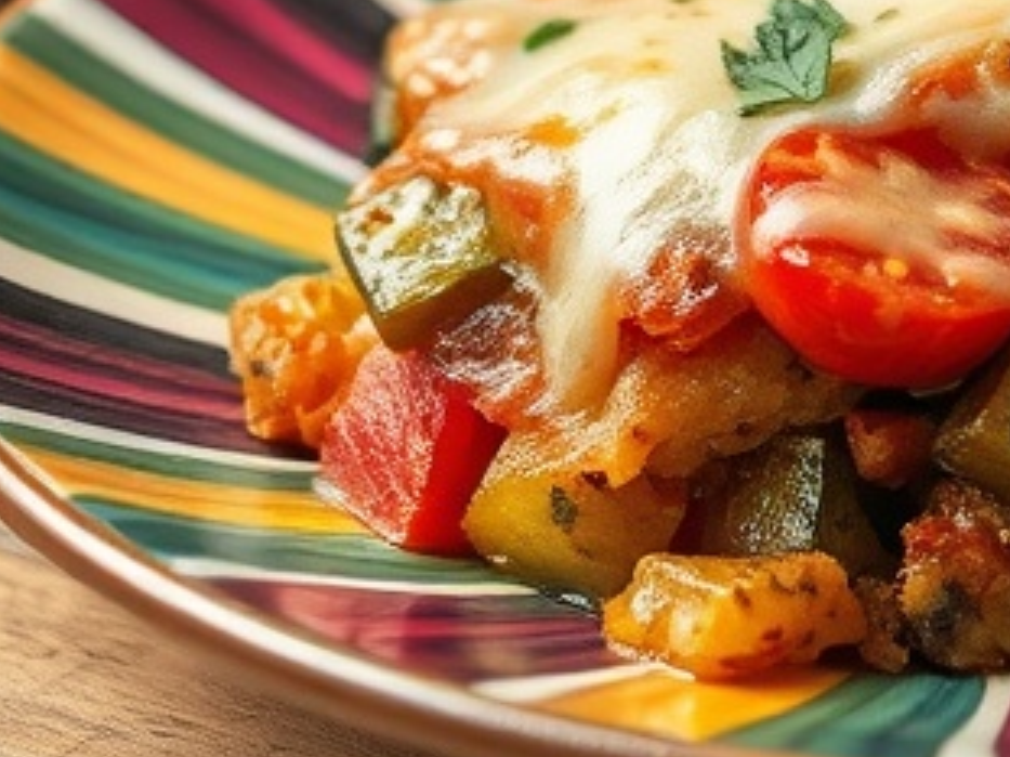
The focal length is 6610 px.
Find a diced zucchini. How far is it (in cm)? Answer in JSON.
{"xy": [735, 612], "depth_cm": 71.6}
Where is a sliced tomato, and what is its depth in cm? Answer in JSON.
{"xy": [891, 255], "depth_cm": 72.0}
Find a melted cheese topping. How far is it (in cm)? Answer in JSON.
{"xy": [914, 24], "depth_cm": 74.6}
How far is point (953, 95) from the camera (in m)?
0.738
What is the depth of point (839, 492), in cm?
73.3
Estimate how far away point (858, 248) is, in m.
0.718
